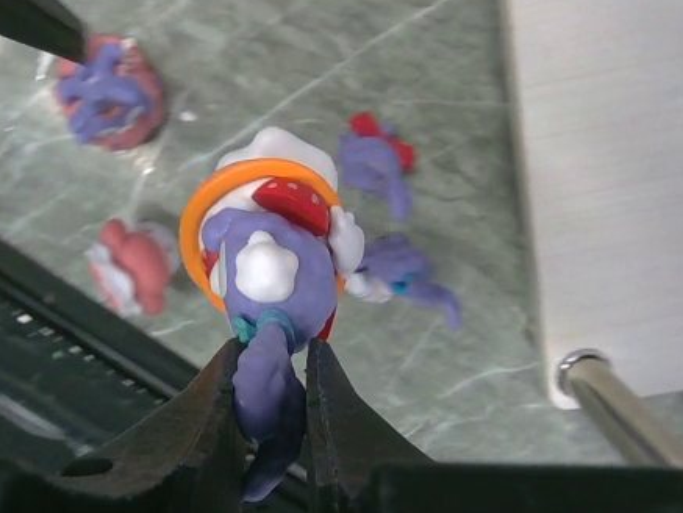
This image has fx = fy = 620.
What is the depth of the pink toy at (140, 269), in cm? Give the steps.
Actual size ≈ 4.7 cm
Edge pixels: (88, 252), (170, 280)
Apparent size = √((170 − 88)² + (280 − 252)²) = 87 px
Distance from the camera = focal length × actual size ÷ apparent size = 620 × 4.7 ÷ 87 = 33.5 cm
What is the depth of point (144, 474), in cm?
7.0
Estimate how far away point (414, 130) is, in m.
0.363
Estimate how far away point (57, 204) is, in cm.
38.4
